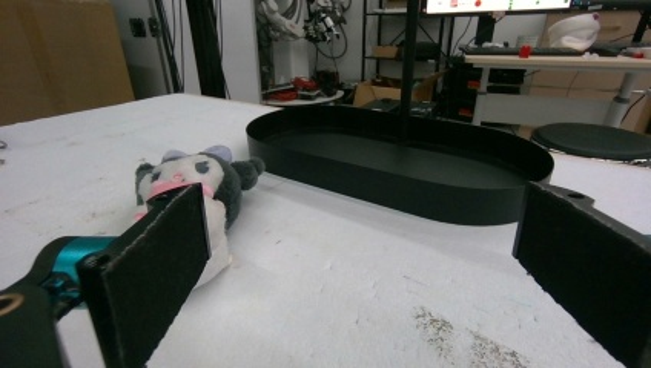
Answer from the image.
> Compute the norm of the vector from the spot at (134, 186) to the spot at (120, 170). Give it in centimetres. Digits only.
4.7
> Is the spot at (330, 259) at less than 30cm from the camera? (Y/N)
Y
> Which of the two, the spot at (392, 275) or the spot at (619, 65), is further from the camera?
spot at (619, 65)
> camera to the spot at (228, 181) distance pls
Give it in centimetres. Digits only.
21.2
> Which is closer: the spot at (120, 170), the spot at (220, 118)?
spot at (120, 170)
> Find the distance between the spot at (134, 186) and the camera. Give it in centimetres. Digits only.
30.0
